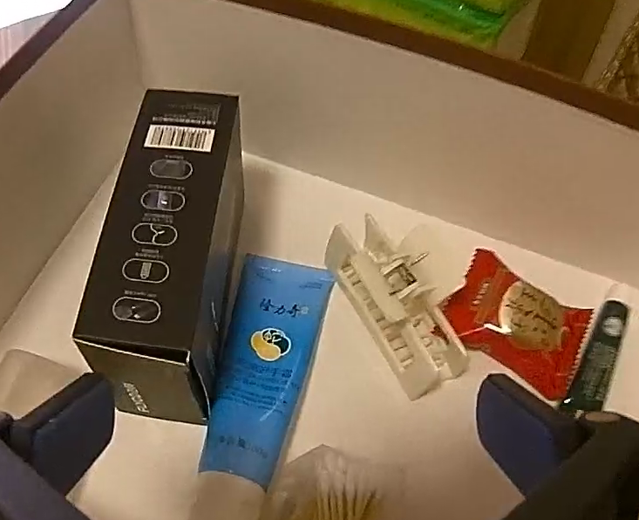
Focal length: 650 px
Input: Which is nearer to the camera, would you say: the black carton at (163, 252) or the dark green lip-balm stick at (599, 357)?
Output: The black carton is the nearer one.
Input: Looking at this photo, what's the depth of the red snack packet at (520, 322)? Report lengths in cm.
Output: The red snack packet at (520, 322) sits about 28.2 centimetres away.
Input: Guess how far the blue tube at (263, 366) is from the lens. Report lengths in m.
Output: Looks like 0.276 metres.
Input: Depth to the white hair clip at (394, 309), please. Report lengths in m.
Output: About 0.264 metres.
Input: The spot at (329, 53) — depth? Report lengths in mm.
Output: About 275 millimetres.
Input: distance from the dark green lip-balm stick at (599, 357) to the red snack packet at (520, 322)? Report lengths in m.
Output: Approximately 0.048 metres.
